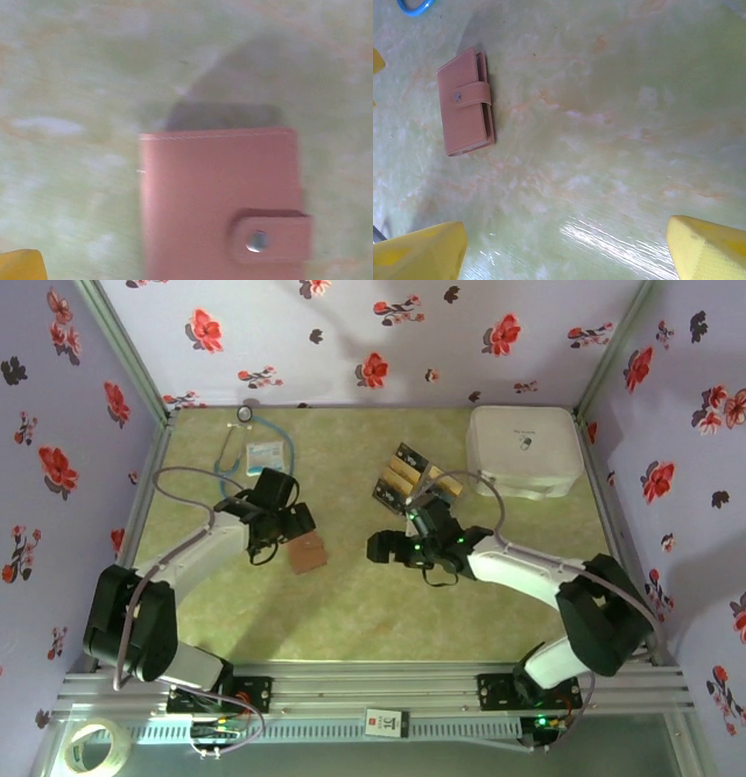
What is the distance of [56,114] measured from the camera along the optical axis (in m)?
0.16

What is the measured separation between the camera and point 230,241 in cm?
15.7

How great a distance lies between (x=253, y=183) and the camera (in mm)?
160

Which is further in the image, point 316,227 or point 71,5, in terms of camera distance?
point 316,227

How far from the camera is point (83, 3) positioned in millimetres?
163

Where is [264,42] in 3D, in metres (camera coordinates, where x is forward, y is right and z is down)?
(0.177, 0.041, -0.051)

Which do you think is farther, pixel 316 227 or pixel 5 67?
pixel 316 227

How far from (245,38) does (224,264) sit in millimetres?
112

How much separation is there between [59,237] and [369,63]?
0.611 feet

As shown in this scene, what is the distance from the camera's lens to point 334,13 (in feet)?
0.60

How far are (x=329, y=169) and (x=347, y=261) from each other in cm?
5.4

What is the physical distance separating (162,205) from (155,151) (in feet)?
0.08

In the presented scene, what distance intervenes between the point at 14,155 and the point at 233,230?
0.10 meters

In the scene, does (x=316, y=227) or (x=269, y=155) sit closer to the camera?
(x=269, y=155)

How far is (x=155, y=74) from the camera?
16.9 cm

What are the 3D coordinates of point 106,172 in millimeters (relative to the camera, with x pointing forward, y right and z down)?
(168, -38, 16)

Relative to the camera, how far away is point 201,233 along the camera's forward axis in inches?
6.16

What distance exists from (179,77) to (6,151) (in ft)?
0.28

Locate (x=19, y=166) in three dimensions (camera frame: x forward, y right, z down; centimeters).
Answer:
(16.3, -7.6, 1.2)

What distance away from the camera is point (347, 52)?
184 millimetres

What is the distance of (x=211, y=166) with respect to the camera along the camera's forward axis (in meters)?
0.16
